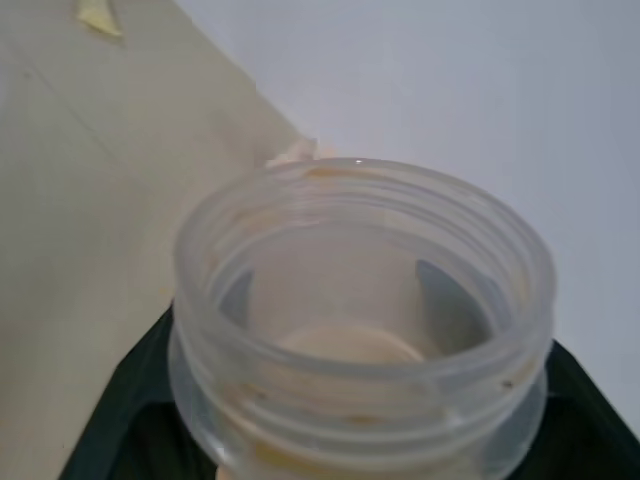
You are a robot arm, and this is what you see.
the spot at 566,367 camera range:
6.7 cm
the spot at 168,415 depth:
6.3 cm
the spot at 144,347 ↔ the spot at 168,415 distance:
1.3 cm
the spot at 144,347 distance from viewpoint:
6.9 cm
